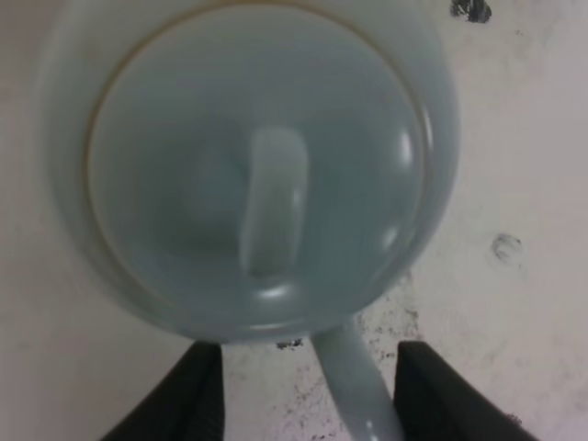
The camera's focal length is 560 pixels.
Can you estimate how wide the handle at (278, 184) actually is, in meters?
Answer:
0.015 m
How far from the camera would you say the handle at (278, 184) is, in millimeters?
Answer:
139 mm
